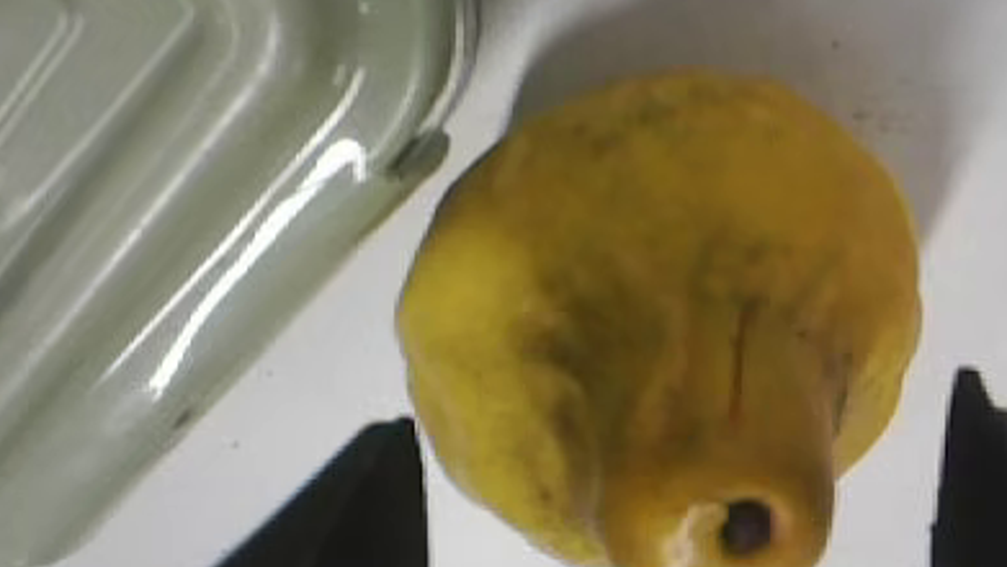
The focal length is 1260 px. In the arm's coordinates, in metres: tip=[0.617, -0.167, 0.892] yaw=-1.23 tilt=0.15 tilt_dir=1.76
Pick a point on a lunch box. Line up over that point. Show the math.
Lunch box: at (94, 91)
Where the gripper would land: (687, 461)
Offset right in the image ≈ -0.071 m
Offset up in the image ≈ 0.027 m
Image right, in the arm's axes = (cos(yaw), sin(yaw)) = (cos(-1.23), sin(-1.23)) = (0.334, -0.942)
Image up, in the arm's axes = (-sin(yaw), cos(yaw)) = (0.942, 0.334)
Move = offset right · image right + offset up · image up = -0.071 · (0.334, -0.942) + 0.027 · (0.942, 0.334) = (0.002, 0.076) m
New position = tip + move = (0.617, -0.167) + (0.002, 0.076) = (0.619, -0.091) m
Distance to move = √(0.002² + 0.076²) = 0.076 m
Lined up already (within 0.02 m)? 0.076 ≥ 0.02, so no
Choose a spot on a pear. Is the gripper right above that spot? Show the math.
Pear: at (634, 326)
Where the gripper would land: (687, 461)
Offset right in the image ≈ -0.008 m
Offset up in the image ≈ 0.004 m
Image right, in the arm's axes = (cos(yaw), sin(yaw)) = (cos(-1.23), sin(-1.23)) = (0.334, -0.942)
Image up, in the arm's axes = (-sin(yaw), cos(yaw)) = (0.942, 0.334)
Move = offset right · image right + offset up · image up = -0.008 · (0.334, -0.942) + 0.004 · (0.942, 0.334) = (0.001, 0.009) m
New position = tip + move = (0.617, -0.167) + (0.001, 0.009) = (0.618, -0.158) m
Distance to move = √(0.001² + 0.009²) = 0.009 m
Lined up (within 0.02 m)? 0.009 < 0.02, so yes
